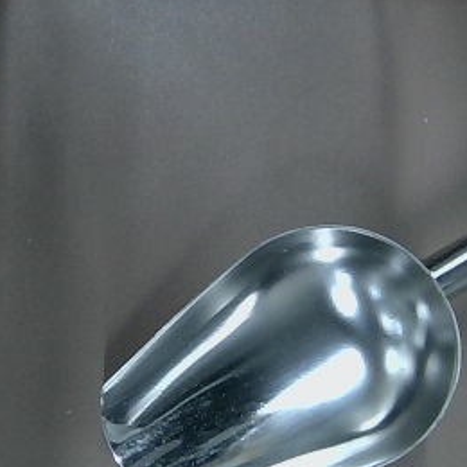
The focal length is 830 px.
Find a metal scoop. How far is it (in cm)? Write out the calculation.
Pixel: (308, 370)
Edge pixels: (360, 231), (431, 428)
Apparent size = √((431 − 360)² + (428 − 231)²) = 209 px
Real size ≈ 8.1 cm
Depth = focal length × real size ÷ apparent size = 830 × 8.1 ÷ 209 = 32.2 cm
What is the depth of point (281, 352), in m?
0.34
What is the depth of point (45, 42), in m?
0.38
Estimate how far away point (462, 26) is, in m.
0.37
